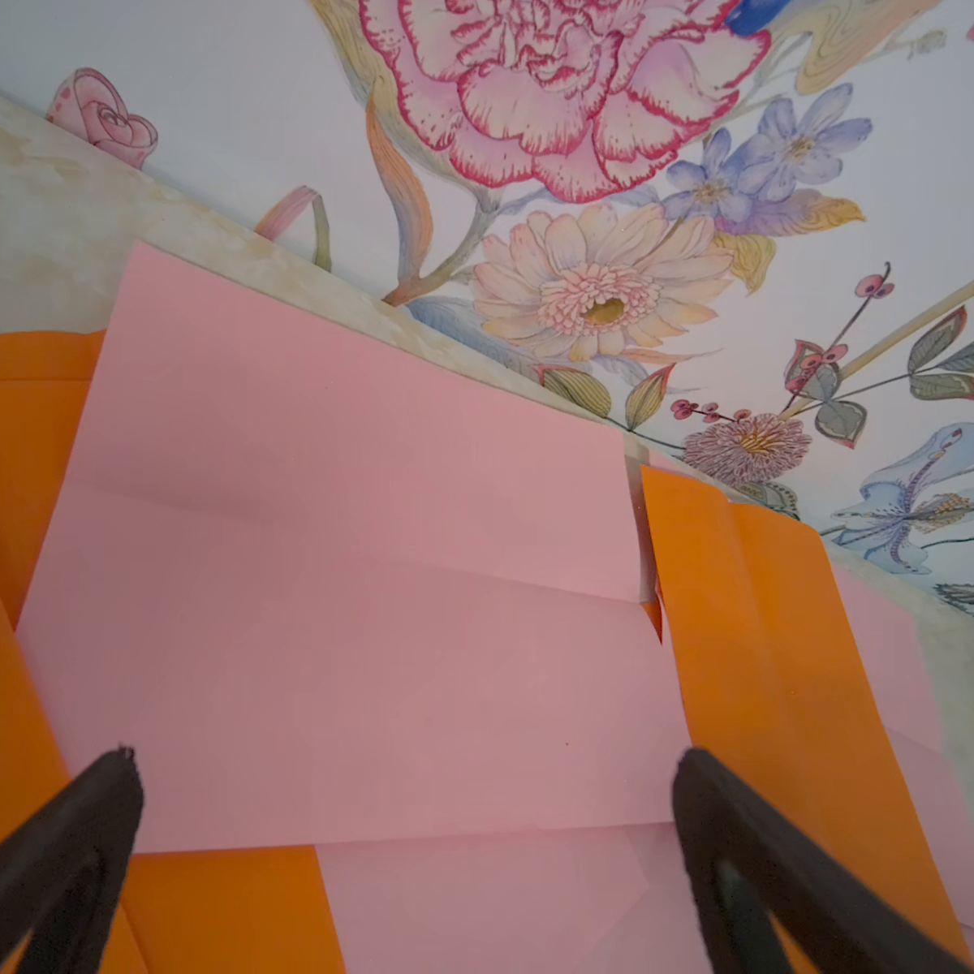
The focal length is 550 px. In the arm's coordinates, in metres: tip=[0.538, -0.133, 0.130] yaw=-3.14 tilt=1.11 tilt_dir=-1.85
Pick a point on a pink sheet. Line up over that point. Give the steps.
Pink sheet: at (331, 603)
Where the gripper would land: (247, 813)
Error right in the image ≈ 0.023 m
Error up in the image ≈ 0.071 m
Image right, in the arm's axes = (cos(yaw), sin(yaw)) = (cos(-3.14), sin(-3.14)) = (-1.000, -0.002)
Image up, in the arm's axes = (-sin(yaw), cos(yaw)) = (0.002, -1.000)
Move = error right · image right + error up · image up = 0.023 · (-1.000, -0.002) + 0.071 · (0.002, -1.000) = (-0.023, -0.071) m
Goal = tip + move = (0.538, -0.133) + (-0.023, -0.071) = (0.515, -0.204) m
Length of the move = √((-0.023)² + (-0.071)²) = 0.075 m
Lined up before moving (within 0.02 m)? 0.075 ≥ 0.02, so no
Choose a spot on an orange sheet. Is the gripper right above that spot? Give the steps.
Orange sheet: at (748, 586)
Where the gripper would land: (247, 813)
Error right in the image ≈ 0.306 m
Error up in the image ≈ 0.126 m
Image right, in the arm's axes = (cos(yaw), sin(yaw)) = (cos(-3.14), sin(-3.14)) = (-1.000, -0.002)
Image up, in the arm's axes = (-sin(yaw), cos(yaw)) = (0.002, -1.000)
Move = error right · image right + error up · image up = 0.306 · (-1.000, -0.002) + 0.126 · (0.002, -1.000) = (-0.306, -0.127) m
Goal = tip + move = (0.538, -0.133) + (-0.306, -0.127) = (0.232, -0.260) m
Length of the move = √((-0.306)² + (-0.127)²) = 0.331 m
Lined up (within 0.02 m)? 0.331 ≥ 0.02, so no
